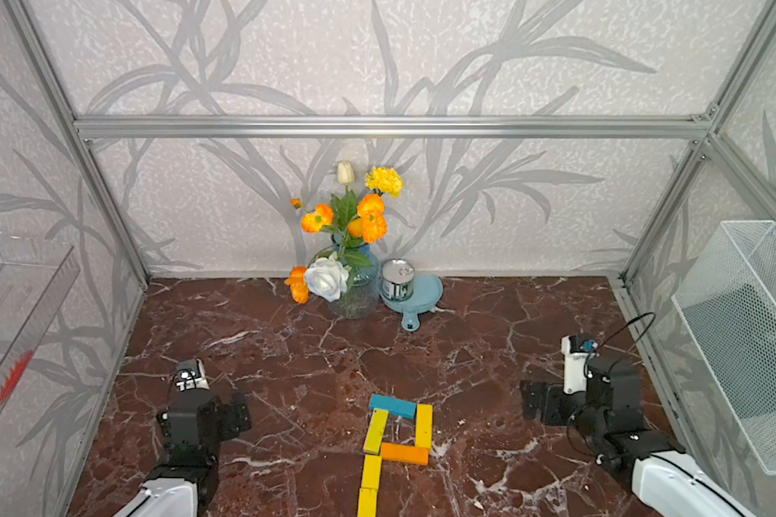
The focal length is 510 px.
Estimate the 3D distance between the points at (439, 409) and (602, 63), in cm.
69.0
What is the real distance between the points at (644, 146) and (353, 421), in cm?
79.2
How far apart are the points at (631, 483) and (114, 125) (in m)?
1.023
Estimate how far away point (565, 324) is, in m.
1.144
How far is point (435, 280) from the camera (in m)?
1.213
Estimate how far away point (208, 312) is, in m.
1.167
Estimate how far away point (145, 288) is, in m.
1.246
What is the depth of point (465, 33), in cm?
86.2
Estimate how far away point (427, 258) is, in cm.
123.8
